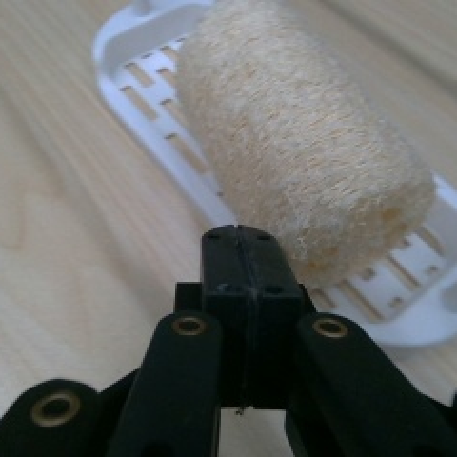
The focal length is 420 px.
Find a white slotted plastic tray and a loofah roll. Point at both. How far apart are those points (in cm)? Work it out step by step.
White slotted plastic tray: pixel (391, 298), depth ≈ 13.0 cm
Loofah roll: pixel (324, 178), depth ≈ 10.1 cm
Offset in the image plane ≈ 4.6 cm
Depth offset = 13.0 - 10.1 = 2.9 cm
Total distance = √(offset in the image plane² + depth offset²) = √(4.6² + 2.9²) = 5.4 cm
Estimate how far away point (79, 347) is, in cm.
12.3
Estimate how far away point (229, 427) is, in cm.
9.8
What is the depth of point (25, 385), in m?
0.12
